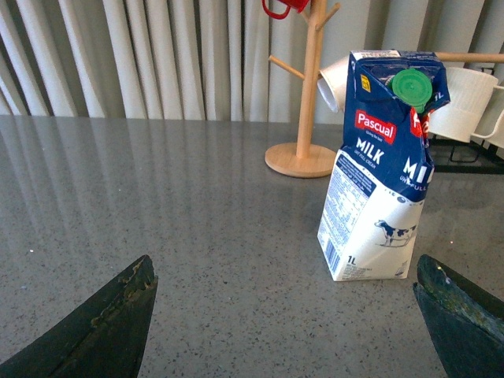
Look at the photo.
Question: Suppose the milk carton near [383, 167] and a cup placed at the exact middle of the image trade positions. Which way does the milk carton near [383, 167] travel, left or right?
(a) left
(b) right
Answer: a

Question: If this photo were flipped vertically, which side would the round green cap near [412, 86] be on, left or right?
(a) left
(b) right
Answer: b

Question: To separate the round green cap near [412, 86] from the gripper, is it good advice to move the round green cap near [412, 86] toward the camera image's left?
(a) no
(b) yes
Answer: a

